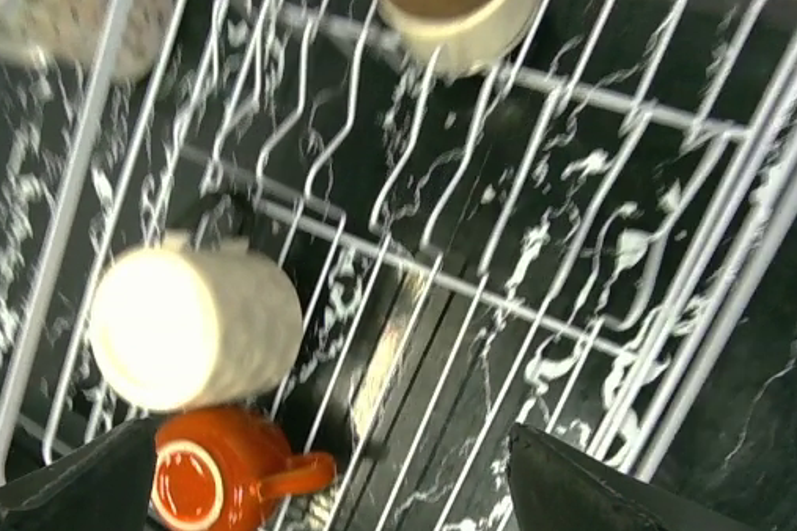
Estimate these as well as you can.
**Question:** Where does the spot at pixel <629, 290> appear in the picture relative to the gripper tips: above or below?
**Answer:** above

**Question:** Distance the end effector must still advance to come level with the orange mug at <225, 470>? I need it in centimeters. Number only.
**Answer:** 8.5

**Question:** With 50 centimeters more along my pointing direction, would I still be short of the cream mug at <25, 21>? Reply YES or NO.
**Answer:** NO

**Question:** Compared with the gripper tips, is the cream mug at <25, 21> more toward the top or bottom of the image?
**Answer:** top

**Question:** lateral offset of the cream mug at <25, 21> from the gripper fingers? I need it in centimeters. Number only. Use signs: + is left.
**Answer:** 17.7

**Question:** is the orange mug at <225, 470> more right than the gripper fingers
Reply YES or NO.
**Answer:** NO

